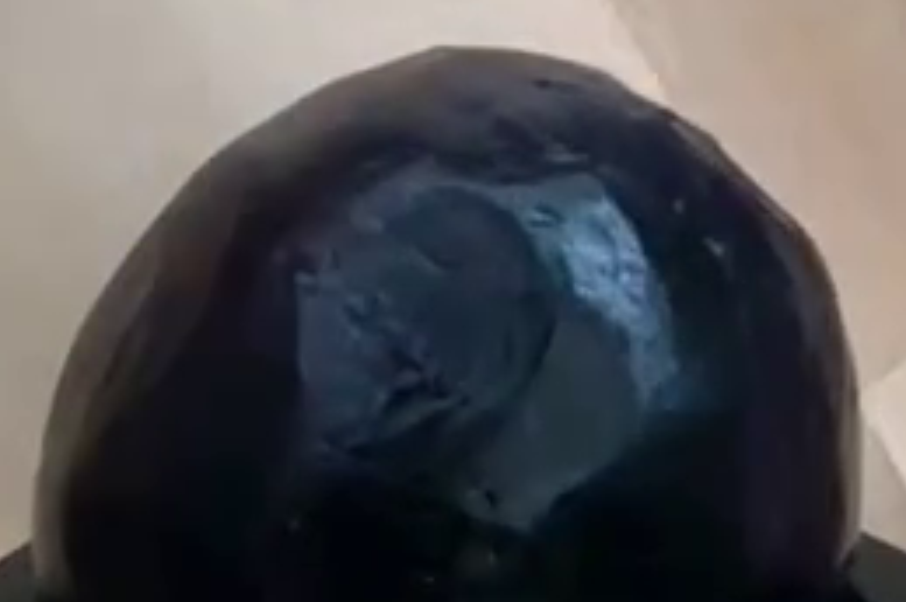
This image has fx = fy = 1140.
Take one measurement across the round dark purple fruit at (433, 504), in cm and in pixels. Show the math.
Actual span ≈ 5.9 cm
Edges: (45, 425), (840, 587)
Apparent span = √((840 - 45)² + (587 - 425)²) = 811 px
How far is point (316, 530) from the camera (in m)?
0.074
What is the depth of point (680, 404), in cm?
7.4
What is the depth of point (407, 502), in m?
0.073
